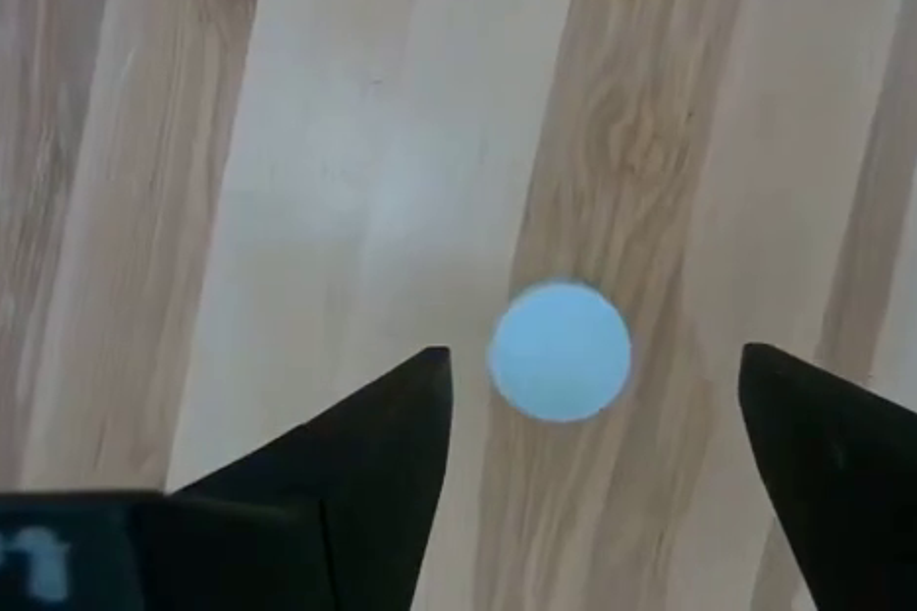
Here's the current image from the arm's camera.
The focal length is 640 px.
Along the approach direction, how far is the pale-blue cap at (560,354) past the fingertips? 0.013 metres.
